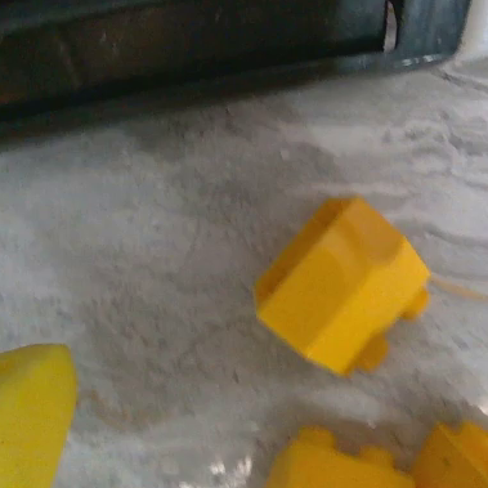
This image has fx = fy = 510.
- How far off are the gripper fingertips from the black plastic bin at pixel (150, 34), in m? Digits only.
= 0.066
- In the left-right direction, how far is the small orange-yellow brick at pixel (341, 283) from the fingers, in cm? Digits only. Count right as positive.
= +1.0
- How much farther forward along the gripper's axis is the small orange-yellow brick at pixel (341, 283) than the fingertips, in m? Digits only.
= 0.014
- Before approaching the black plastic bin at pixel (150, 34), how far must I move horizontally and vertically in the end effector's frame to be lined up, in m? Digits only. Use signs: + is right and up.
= -0.025, +0.057
